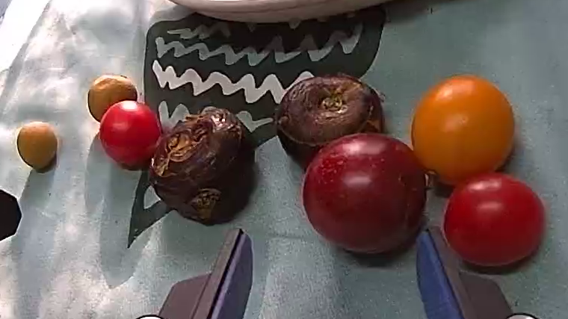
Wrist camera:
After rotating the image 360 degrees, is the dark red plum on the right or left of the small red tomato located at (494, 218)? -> left
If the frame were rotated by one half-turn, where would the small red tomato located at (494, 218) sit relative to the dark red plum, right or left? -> left
